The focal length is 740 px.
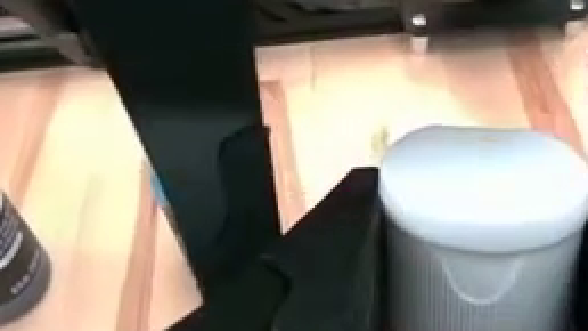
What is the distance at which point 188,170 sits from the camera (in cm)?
9.7

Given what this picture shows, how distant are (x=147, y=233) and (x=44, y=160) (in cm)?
8.8

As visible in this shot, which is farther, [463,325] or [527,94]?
[527,94]

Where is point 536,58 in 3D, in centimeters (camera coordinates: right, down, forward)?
(16.0, -7.0, 47.0)

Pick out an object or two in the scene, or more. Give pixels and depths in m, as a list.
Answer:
- white cap (479, 211): 0.085 m

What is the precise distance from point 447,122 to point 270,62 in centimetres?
12.6

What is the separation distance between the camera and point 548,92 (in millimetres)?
453

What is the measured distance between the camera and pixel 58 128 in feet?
1.581

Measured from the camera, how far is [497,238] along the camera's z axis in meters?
0.084

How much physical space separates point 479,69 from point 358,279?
1.366 ft

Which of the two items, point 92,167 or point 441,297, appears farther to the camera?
point 92,167

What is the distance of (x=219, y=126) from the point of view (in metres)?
0.097

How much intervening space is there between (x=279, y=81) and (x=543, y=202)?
40.4 centimetres

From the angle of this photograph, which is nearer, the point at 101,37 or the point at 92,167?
the point at 101,37

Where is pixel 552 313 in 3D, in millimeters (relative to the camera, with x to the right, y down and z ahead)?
(32, 18, 90)

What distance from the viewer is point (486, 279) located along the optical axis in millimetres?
86

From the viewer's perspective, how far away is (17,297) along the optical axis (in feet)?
1.310

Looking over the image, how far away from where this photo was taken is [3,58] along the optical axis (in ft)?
1.670
